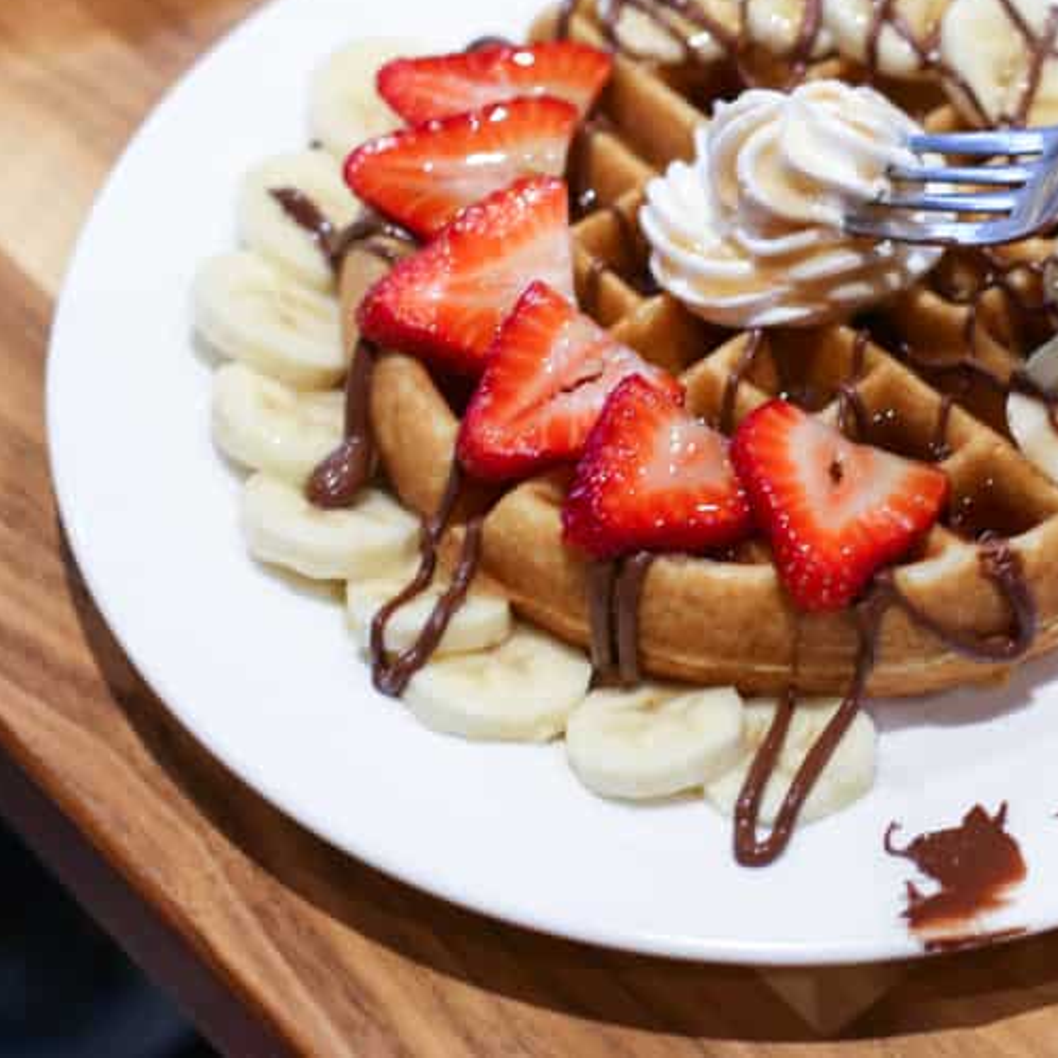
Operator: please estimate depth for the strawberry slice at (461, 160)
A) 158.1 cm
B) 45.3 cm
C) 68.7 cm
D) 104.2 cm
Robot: C) 68.7 cm
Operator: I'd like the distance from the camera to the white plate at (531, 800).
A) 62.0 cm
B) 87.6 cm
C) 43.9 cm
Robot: A) 62.0 cm
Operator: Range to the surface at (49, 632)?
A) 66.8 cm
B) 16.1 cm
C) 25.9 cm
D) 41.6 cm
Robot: A) 66.8 cm
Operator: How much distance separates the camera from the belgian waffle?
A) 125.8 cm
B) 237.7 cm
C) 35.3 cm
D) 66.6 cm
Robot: D) 66.6 cm
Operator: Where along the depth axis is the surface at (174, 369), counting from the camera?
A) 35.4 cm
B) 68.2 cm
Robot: B) 68.2 cm
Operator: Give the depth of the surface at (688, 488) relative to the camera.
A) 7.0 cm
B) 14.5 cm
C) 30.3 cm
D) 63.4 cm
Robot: D) 63.4 cm
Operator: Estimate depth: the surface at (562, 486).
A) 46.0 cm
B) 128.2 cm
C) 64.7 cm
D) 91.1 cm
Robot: C) 64.7 cm
